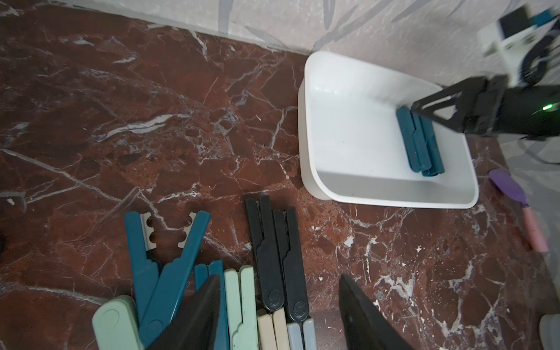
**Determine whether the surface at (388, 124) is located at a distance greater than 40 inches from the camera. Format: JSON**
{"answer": false}

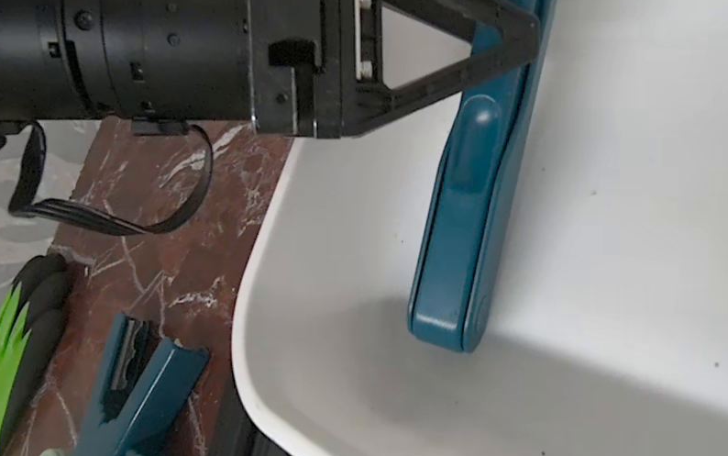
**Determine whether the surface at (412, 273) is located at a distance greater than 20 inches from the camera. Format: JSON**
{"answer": false}

